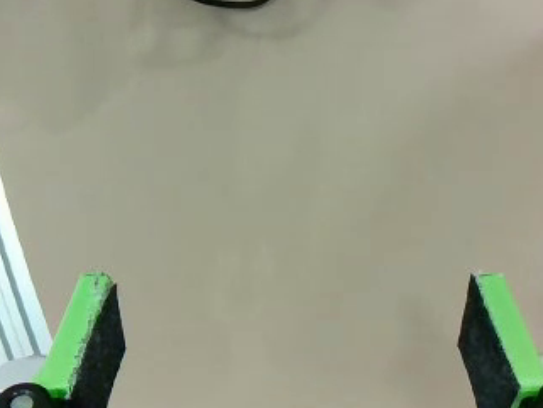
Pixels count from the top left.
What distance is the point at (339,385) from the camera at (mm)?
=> 428
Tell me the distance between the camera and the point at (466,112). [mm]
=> 437
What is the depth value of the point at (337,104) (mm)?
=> 436
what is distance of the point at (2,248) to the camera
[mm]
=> 572
